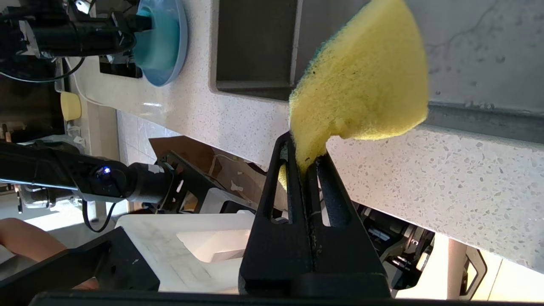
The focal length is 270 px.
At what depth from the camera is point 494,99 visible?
1.235ft

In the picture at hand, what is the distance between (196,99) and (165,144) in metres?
1.132

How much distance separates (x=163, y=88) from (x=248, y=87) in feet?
0.660

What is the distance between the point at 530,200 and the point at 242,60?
476 mm

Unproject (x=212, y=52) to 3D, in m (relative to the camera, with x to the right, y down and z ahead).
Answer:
(-0.104, -0.177, 0.484)

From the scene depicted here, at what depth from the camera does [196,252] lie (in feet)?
1.158

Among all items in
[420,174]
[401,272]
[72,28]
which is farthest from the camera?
[401,272]

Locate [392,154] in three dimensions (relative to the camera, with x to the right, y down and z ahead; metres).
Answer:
(0.127, 0.002, 0.285)

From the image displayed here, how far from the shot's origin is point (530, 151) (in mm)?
210

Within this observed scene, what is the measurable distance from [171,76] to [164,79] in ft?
0.077

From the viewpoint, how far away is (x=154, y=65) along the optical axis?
0.525 metres

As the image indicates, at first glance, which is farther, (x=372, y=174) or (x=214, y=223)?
(x=214, y=223)

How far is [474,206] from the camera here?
0.783 ft

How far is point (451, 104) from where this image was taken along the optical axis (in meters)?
0.409

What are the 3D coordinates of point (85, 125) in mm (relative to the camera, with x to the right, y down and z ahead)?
(-767, -111, 1123)

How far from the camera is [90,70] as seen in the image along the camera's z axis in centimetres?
92.3

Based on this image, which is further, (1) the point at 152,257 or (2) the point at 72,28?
(2) the point at 72,28

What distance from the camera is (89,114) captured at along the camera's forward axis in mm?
1094

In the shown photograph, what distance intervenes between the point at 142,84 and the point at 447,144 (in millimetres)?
664

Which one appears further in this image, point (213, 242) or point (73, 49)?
point (73, 49)

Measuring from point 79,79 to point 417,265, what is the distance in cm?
138.3

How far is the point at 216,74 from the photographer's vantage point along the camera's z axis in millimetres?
499

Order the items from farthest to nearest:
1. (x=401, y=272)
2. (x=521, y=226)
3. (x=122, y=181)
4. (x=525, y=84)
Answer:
1. (x=401, y=272)
2. (x=122, y=181)
3. (x=525, y=84)
4. (x=521, y=226)
